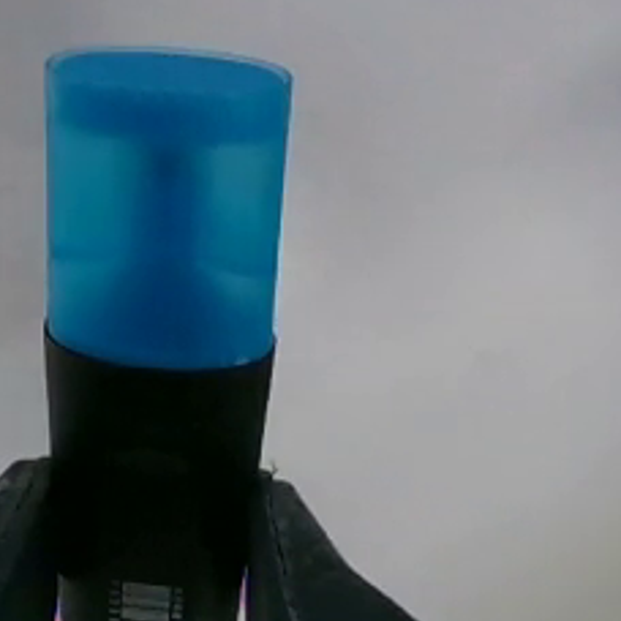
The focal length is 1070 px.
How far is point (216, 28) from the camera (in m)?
0.227
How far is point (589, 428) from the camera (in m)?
0.321
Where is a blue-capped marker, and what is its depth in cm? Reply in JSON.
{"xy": [162, 137], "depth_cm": 10.7}
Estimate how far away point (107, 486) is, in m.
0.128
